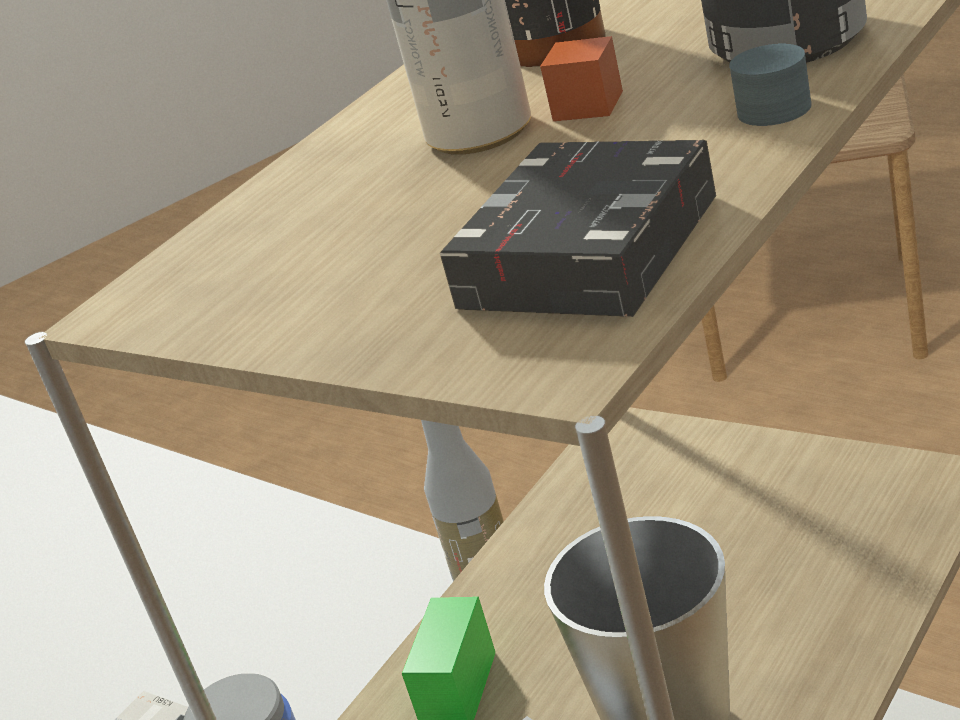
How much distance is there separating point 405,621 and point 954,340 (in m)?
1.809

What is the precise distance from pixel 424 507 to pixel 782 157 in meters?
2.273

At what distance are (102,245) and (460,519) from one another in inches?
124.80

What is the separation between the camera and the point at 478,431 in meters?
3.058

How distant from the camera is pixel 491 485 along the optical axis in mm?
1361

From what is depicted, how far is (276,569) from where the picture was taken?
1.553 m

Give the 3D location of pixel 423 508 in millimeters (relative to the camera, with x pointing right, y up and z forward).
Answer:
(-105, -277, 2880)

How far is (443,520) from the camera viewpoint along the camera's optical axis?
1.357 meters

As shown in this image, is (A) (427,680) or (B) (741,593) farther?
(B) (741,593)

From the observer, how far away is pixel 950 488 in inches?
36.26

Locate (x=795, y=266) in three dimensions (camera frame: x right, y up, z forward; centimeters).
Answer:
(67.7, 20.1, 331.4)

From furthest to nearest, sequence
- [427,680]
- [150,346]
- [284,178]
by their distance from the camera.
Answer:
[427,680] → [284,178] → [150,346]

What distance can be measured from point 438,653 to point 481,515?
51.8 centimetres

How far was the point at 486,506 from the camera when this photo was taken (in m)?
1.355

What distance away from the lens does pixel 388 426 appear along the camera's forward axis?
315.2cm

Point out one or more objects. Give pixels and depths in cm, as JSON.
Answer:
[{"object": "block", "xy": [582, 79], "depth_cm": 72.3}]

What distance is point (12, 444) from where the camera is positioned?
1.902 metres

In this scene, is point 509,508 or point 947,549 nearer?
point 947,549
